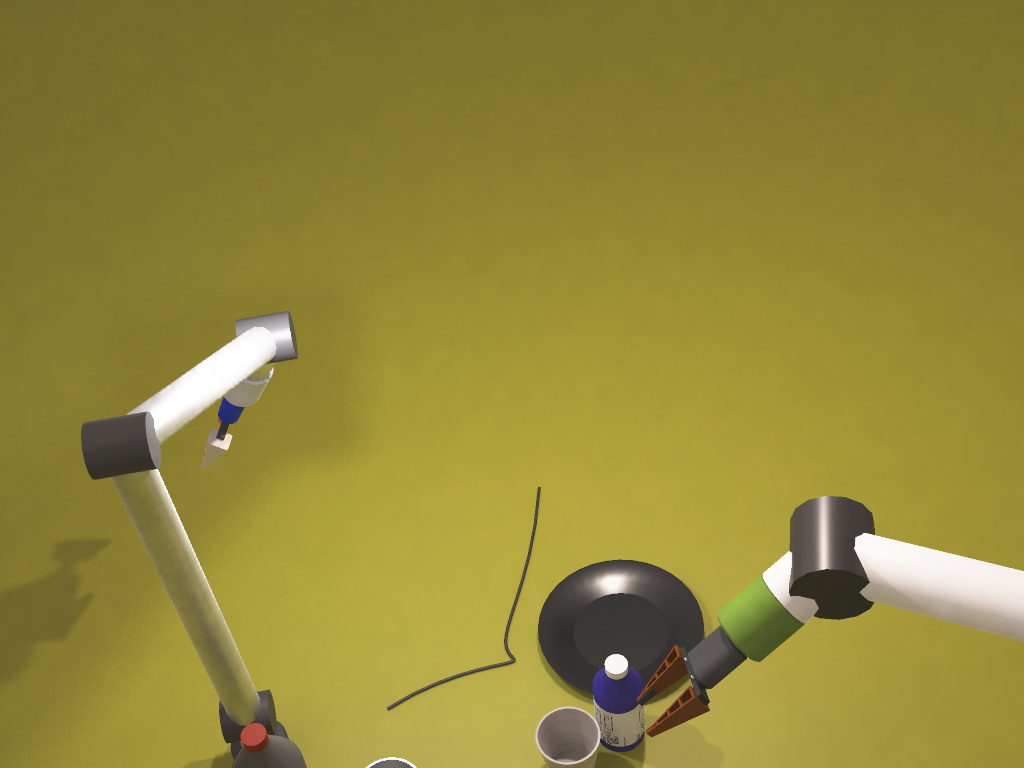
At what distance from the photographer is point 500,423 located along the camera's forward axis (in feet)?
7.92

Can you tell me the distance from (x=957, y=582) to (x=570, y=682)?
702 millimetres

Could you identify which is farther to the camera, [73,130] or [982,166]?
[73,130]

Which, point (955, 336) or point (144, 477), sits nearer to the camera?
point (144, 477)

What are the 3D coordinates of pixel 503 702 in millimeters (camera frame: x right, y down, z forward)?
(-12, 449, 2044)

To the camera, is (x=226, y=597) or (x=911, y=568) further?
(x=226, y=597)

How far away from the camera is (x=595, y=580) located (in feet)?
7.09

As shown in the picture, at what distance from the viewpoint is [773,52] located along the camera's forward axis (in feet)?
10.14

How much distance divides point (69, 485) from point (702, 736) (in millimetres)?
1124

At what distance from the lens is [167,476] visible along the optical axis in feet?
7.86

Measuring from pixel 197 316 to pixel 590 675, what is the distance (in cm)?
106.9

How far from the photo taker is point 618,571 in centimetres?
216.6

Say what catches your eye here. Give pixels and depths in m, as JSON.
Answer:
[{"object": "cup", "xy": [568, 738], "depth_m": 1.967}]

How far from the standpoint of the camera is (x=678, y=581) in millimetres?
2139

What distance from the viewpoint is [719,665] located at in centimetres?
159.8

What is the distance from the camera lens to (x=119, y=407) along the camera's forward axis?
2519mm

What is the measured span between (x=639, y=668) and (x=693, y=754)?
0.15m

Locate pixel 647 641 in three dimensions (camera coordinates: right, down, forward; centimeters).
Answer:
(19.5, 37.1, 208.8)
